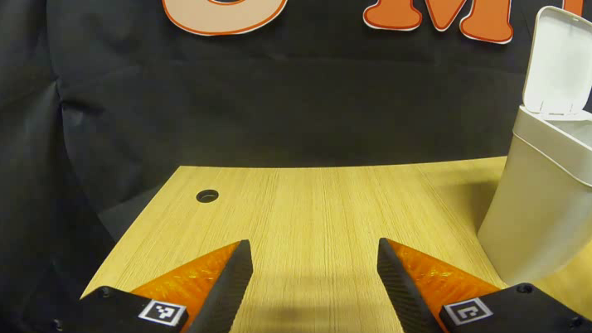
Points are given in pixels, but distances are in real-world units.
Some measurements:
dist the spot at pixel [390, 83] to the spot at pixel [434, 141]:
0.204 meters.
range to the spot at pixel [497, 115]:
0.499 meters.
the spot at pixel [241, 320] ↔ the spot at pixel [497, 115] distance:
0.708 meters.
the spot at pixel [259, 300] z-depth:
0.352 meters.
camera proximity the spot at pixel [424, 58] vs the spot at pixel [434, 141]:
The spot at pixel [424, 58].
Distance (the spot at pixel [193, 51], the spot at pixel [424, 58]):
0.455 meters.
